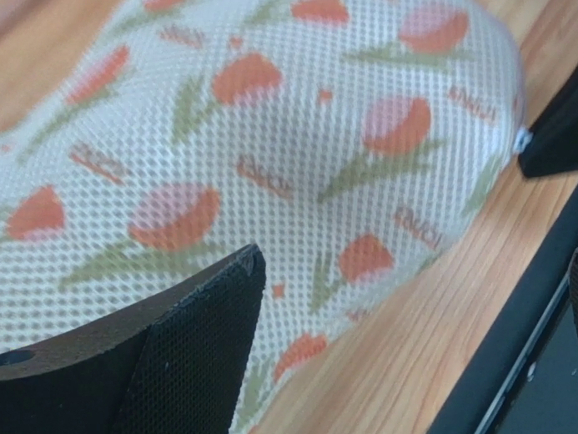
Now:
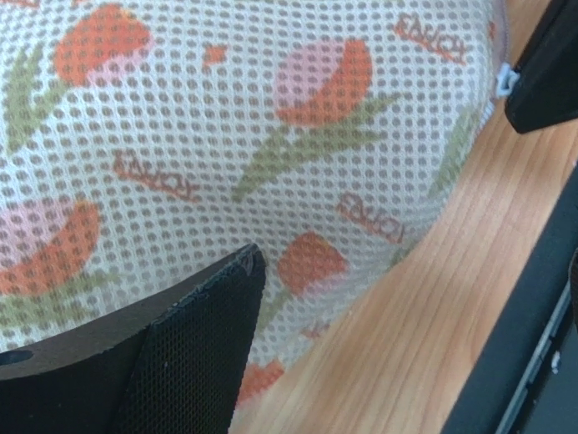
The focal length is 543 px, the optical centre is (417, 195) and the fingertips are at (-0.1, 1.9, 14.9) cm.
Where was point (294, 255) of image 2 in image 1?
[353, 251]
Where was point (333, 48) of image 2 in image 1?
[404, 103]
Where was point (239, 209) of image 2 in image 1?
[320, 210]
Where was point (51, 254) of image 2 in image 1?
[183, 224]
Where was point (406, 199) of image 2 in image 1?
[445, 215]
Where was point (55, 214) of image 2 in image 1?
[192, 194]
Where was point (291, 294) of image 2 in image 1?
[346, 281]
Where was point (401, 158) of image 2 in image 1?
[444, 185]
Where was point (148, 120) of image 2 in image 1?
[270, 135]
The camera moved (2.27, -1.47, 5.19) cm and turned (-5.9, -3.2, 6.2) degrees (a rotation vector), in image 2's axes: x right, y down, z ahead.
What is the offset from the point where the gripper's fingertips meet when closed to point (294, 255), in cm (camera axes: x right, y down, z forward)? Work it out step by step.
Same point in image 1: (353, 251)
Lens distortion: small
Without the rotation = (353, 251) rotated by (5.9, 3.2, -6.2) degrees = (387, 200)
Shift in x = 387 - 294 = 93 px
Pixels from centre = 387 - 417 = -30 px
Depth = (focal length * move right - pixels from centre * move ahead) / shift = (543 * 2.27 - (-30) * 5.19) / 93 = (1232.61 - (-155.7)) / 93 = 1388.31 / 93 = 14.9 cm
Right of the camera = (x - centre x) * depth / focal length = (294 - 417) * 14.9 / 543 = -3.4 cm
Down from the camera = (y - centre y) * depth / focal length = (255 - 195) * 14.9 / 543 = 1.6 cm
Offset = (right, down, depth) - fingertips = (-3.4, 1.6, 14.9) - (-0.1, 1.9, 14.9) = (-3.3, -0.3, 0.0) cm
If I closed now, would that point be between the fingertips? maybe
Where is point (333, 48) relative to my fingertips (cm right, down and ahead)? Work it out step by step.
Same point in image 1: (404, 103)
Lens distortion: small
Without the rotation = (404, 103) rotated by (5.9, 3.2, -6.2) degrees = (421, 45)
Shift in x = 421 - 333 = 88 px
Pixels from centre = 421 - 417 = 4 px
Depth = (focal length * move right - pixels from centre * move ahead) / shift = (543 * 2.27 - 4 * 5.19) / 88 = (1232.61 - 20.76) / 88 = 1211.85 / 88 = 13.8 cm
Right of the camera = (x - centre x) * depth / focal length = (333 - 417) * 13.8 / 543 = -2.1 cm
Down from the camera = (y - centre y) * depth / focal length = (48 - 195) * 13.8 / 543 = -3.7 cm
Offset = (right, down, depth) - fingertips = (-2.1, -3.7, 13.8) - (-0.1, 1.9, 14.9) = (-2.0, -5.6, -1.1) cm
If I closed now, would that point be between the fingertips? no
